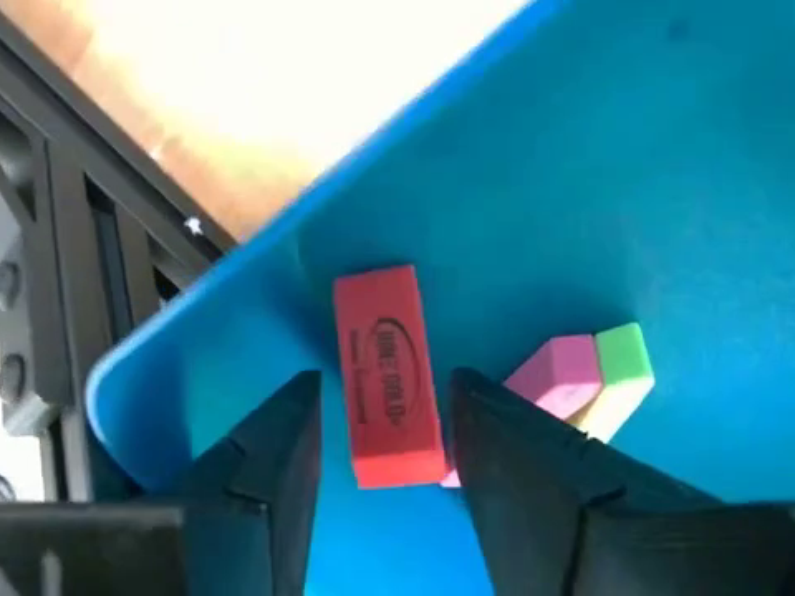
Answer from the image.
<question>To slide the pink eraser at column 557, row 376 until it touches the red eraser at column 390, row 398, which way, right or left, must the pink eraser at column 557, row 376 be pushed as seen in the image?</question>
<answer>left</answer>
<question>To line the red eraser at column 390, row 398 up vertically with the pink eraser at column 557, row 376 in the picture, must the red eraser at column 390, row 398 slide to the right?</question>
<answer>yes</answer>
